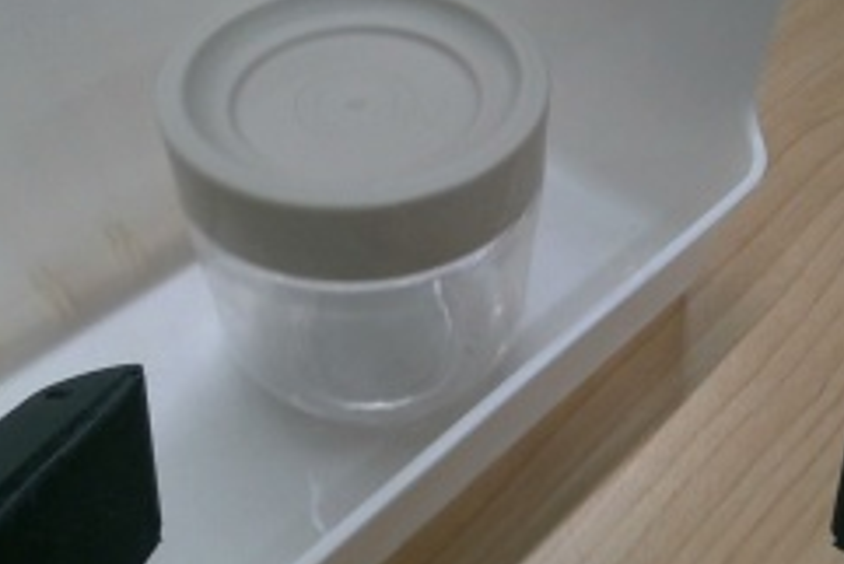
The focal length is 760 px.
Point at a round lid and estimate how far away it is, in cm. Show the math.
Pixel: (351, 106)
Edges: (162, 131), (541, 131)
Size in the image = 541 - 162 = 379 px
True size: about 7.2 cm
Depth = focal length * true size / size in the image = 760 * 7.2 / 379 = 14.4 cm
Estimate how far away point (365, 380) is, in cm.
19.3
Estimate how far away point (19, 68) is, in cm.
18.6
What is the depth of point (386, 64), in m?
0.165
